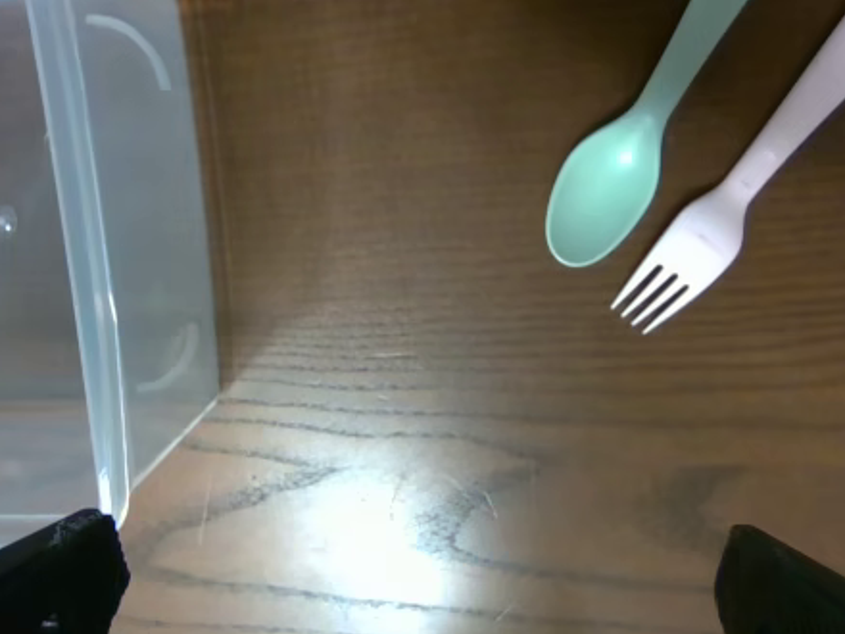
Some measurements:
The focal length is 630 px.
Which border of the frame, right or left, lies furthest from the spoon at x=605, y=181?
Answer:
left
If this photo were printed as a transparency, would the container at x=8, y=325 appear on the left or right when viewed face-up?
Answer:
left
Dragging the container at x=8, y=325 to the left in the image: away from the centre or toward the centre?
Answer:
away from the centre
